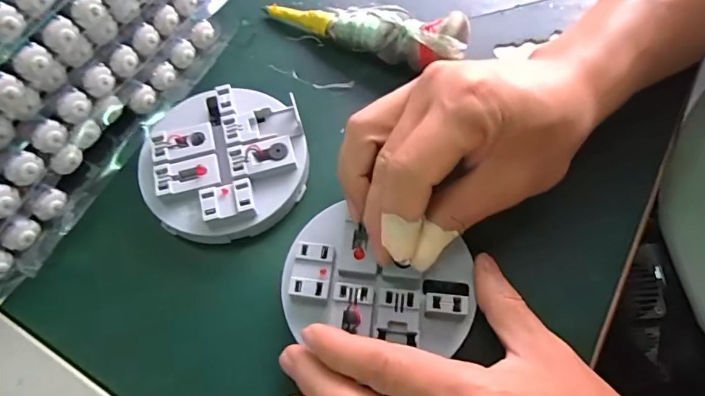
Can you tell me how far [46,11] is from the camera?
0.841ft

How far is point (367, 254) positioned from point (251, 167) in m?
0.087

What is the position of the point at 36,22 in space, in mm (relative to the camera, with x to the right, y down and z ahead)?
(-173, -96, 252)

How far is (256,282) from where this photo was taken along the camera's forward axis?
11.85 inches

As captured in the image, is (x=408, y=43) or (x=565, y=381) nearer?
(x=565, y=381)

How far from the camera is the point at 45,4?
0.255 meters

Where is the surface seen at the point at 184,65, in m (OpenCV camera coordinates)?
(-0.121, -0.095, 0.331)

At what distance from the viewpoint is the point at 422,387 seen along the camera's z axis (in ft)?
0.631

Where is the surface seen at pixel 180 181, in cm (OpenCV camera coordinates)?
(-10.3, -1.0, 27.4)

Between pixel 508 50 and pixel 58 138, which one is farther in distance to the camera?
pixel 508 50

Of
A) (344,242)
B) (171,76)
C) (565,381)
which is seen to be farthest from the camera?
(171,76)

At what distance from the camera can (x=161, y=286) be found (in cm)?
30.0

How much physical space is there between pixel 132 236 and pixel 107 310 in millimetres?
48

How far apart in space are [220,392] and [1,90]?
0.205 metres

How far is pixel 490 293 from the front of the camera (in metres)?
0.236

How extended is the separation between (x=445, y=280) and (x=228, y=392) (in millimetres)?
144

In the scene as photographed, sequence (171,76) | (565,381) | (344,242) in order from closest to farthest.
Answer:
(565,381)
(344,242)
(171,76)

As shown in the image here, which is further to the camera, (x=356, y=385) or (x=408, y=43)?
(x=408, y=43)

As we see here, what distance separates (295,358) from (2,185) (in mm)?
191

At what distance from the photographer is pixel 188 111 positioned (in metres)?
0.310

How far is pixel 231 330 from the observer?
292 millimetres

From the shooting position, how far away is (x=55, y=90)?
0.901 ft
